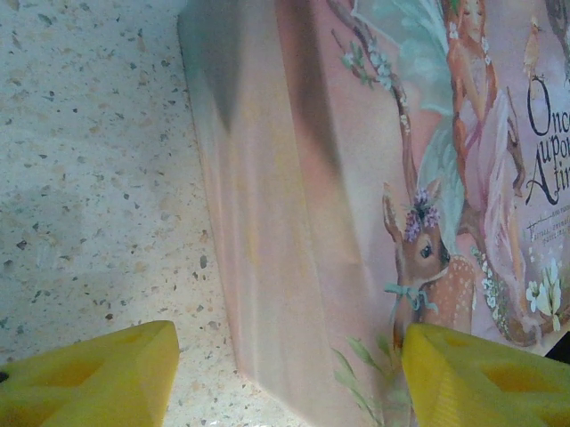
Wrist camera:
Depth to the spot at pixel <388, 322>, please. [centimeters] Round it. 9 centimeters or so.
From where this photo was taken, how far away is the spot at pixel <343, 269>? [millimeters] Depth: 86 millimeters.
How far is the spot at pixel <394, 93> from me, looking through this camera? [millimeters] I'd estimate 90 millimeters.
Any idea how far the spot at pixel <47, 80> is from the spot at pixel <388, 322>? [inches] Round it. They're about 5 inches apart.
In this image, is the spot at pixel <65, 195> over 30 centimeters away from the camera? no
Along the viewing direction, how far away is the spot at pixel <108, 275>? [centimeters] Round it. I'd say 13 centimeters.
